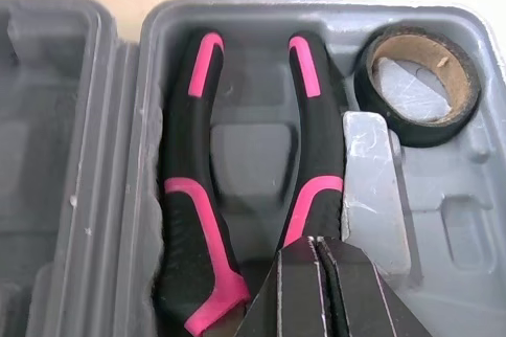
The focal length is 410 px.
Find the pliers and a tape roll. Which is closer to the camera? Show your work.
Pliers: at (182, 185), depth: about 11.1 cm
Tape roll: at (416, 136), depth: about 13.1 cm
Compare the depths: 11.1 < 13.1
Closer to the camera: pliers
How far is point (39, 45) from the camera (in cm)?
13.0
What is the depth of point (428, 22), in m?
0.139
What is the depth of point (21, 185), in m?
0.116
